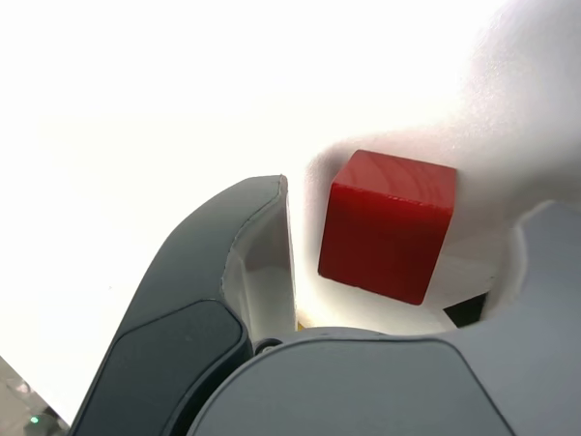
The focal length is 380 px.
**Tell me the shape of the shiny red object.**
The red object is a cube.

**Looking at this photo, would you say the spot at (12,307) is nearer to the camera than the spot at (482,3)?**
no

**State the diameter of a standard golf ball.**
about 43 mm

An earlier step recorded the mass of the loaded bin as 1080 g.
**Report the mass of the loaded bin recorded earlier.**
1080 g

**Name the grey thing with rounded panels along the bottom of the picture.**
a robot gripper

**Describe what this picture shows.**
A grey gripper is positioned around a red cube on a bright white surface.

